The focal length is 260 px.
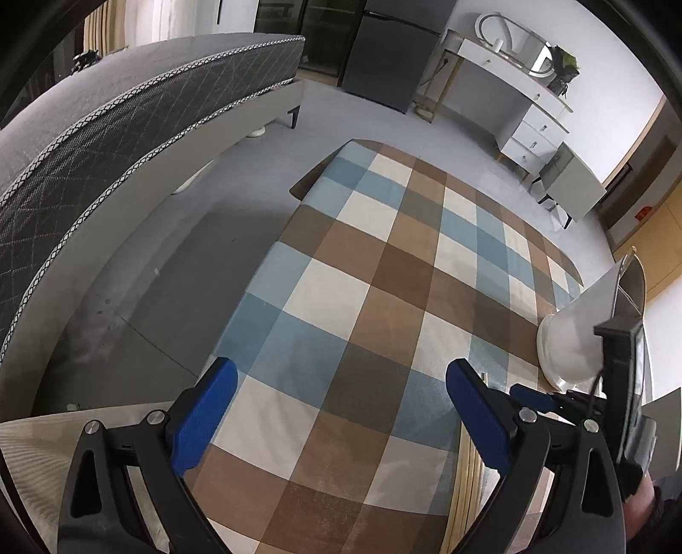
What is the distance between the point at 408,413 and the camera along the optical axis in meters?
0.203

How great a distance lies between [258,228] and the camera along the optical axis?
0.692 m

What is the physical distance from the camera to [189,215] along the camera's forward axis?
65.6 centimetres

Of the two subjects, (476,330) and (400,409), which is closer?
(400,409)

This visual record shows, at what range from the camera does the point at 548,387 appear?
249 mm

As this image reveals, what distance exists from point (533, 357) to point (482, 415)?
281mm

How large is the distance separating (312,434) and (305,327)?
0.290ft

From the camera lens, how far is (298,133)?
991mm

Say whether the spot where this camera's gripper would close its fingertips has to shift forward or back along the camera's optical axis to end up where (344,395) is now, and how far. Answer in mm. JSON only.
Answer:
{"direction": "forward", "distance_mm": 70}

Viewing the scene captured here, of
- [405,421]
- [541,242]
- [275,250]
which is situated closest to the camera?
[405,421]

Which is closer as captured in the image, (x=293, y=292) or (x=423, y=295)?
(x=293, y=292)

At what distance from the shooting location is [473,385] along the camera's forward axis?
8.7cm

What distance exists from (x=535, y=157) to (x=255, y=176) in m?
1.786

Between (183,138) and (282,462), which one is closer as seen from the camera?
(282,462)

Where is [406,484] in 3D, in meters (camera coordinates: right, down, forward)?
(0.056, 0.162, 0.171)

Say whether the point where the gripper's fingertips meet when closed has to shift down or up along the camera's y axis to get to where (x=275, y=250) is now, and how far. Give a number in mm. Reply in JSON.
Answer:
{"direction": "up", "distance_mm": 75}

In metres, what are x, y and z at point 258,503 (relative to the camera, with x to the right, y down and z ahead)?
(-0.060, 0.159, 0.141)

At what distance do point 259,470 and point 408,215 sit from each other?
323 mm

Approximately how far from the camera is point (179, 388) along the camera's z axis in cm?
45.5

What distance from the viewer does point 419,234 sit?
1.022ft

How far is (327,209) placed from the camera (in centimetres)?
29.5

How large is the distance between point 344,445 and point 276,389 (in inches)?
2.73

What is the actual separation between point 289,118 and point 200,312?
100.9cm

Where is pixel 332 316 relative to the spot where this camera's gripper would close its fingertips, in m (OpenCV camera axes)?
(-0.007, -0.012, 0.101)

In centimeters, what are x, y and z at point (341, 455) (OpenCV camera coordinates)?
(0.1, 12.7, 17.5)

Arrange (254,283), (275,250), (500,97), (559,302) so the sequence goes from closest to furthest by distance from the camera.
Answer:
1. (254,283)
2. (275,250)
3. (559,302)
4. (500,97)

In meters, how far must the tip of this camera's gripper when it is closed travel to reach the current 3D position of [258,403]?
0.095
